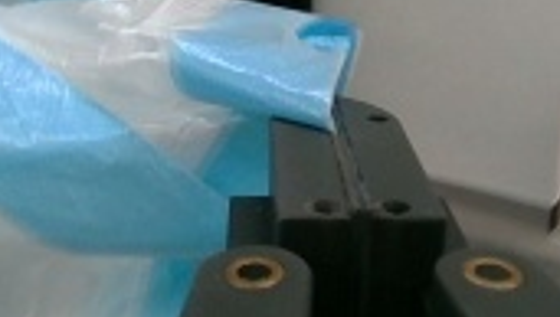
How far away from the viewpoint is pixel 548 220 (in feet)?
6.234

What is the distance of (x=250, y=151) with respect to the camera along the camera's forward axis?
131 mm

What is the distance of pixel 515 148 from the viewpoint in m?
1.908

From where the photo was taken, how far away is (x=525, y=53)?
1.804 m

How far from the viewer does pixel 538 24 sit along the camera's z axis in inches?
69.40

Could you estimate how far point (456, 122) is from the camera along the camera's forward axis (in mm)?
1960

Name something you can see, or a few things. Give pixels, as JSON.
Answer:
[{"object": "blue hem", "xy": [263, 73]}]

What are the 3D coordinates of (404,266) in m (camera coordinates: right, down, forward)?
(0.014, 0.012, 0.080)

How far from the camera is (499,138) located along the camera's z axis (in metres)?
1.918

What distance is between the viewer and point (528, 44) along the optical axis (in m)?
1.790
